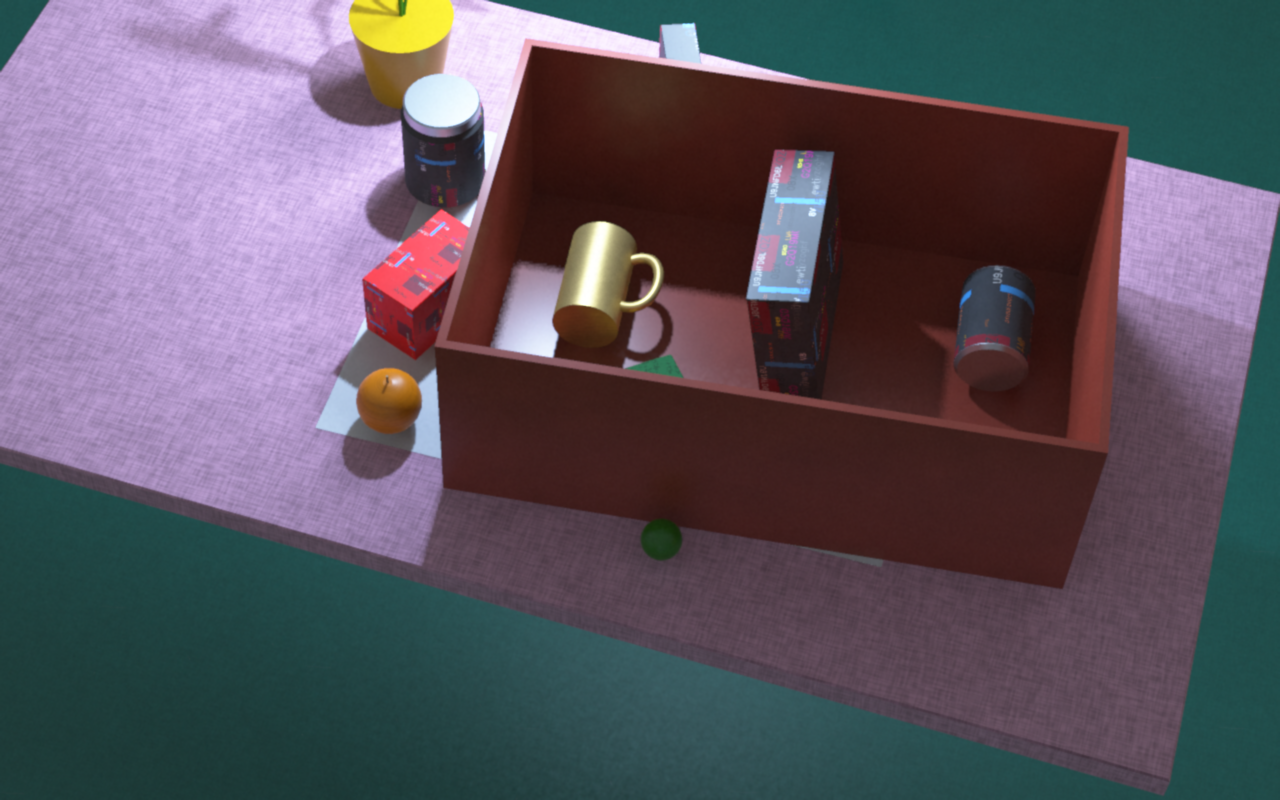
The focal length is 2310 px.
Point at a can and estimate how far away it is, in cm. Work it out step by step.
Pixel: (995, 328)
Endpoints: (988, 390), (1000, 266)
Size in pixels = sqrt((1000 - 988)^2 + (390 - 266)^2) = 125 px
Physical size: about 12.7 cm
Distance = focal length * physical size / size in pixels = 2310 * 12.7 / 125 = 234.7 cm
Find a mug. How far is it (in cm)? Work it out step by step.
Pixel: (600, 285)
Endpoints: (595, 347), (625, 231)
Size in pixels = sqrt((625 - 595)^2 + (347 - 231)^2) = 120 px
Physical size: about 12.3 cm
Distance = focal length * physical size / size in pixels = 2310 * 12.3 / 120 = 236.8 cm
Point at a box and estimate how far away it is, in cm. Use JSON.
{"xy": [796, 274], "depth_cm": 218.4}
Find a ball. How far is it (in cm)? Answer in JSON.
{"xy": [661, 539], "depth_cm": 215.9}
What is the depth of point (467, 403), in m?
2.11
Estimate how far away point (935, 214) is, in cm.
238.1
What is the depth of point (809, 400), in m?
2.03
